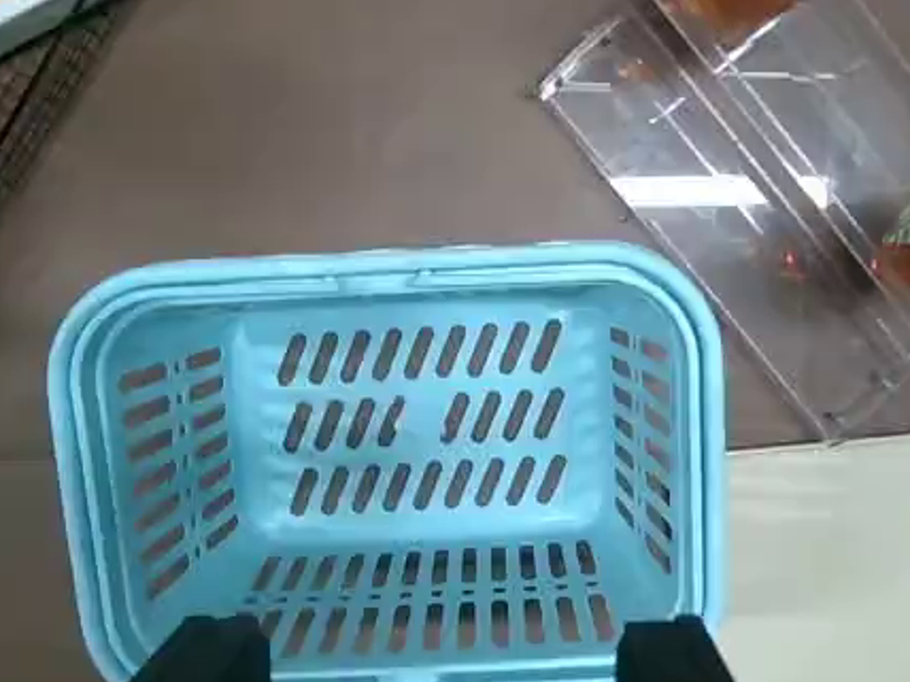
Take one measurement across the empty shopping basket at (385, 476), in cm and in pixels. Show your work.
Real size: about 32.0 cm
Edges: (60, 500), (722, 469)
Apparent size = sqrt((722 - 60)^2 + (500 - 469)^2) = 663 px
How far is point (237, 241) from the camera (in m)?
0.556
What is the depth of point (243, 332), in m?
0.559
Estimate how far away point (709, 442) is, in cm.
39.6
